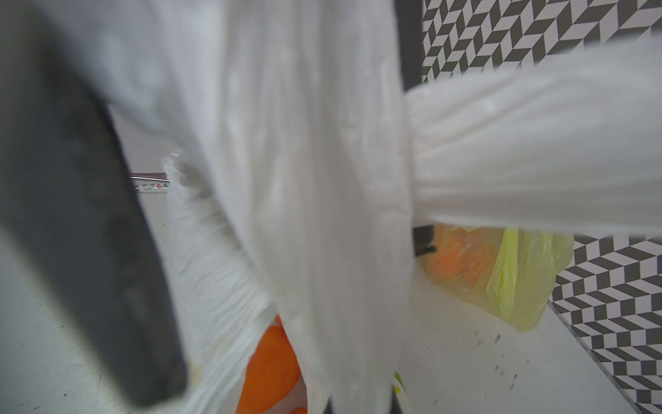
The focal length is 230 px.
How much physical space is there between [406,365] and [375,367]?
31.0cm

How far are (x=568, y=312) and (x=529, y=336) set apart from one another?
0.255 feet

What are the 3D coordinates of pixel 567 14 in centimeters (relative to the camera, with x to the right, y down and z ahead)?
(31.7, -27.5, 33.5)

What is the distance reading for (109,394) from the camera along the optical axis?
0.227 m

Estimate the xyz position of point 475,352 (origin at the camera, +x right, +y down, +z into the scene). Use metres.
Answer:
(0.206, 0.205, 0.374)

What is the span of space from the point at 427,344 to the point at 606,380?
1.193ft

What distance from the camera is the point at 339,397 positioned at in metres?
0.064

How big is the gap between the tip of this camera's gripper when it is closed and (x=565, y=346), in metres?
0.550

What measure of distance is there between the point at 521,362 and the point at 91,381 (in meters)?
0.579

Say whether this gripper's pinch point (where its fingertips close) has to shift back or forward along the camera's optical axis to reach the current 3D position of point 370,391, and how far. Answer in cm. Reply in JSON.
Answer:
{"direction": "back", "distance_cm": 3.0}

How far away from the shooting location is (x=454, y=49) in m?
0.467

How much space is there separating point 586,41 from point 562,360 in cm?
48.5

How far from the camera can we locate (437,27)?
1.603ft

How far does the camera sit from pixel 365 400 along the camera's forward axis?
2.51 inches

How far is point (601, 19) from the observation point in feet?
1.018

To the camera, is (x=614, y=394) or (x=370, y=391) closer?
(x=370, y=391)

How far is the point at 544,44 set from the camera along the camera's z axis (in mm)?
359

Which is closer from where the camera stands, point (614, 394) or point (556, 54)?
point (556, 54)

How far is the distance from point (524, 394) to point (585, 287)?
0.194m

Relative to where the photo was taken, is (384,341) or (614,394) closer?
(384,341)

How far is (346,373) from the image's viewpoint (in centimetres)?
6.5

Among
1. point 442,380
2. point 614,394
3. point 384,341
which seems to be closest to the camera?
point 384,341

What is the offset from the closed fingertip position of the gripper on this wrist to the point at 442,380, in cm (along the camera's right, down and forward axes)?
(13.6, 17.0, 24.0)

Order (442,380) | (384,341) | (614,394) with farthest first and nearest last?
(614,394) → (442,380) → (384,341)

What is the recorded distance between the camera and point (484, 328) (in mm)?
400

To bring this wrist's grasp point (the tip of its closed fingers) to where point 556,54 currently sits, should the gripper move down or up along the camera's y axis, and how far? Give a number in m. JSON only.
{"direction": "up", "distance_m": 0.282}

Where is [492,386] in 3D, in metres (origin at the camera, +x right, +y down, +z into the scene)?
(0.221, 0.243, 0.354)
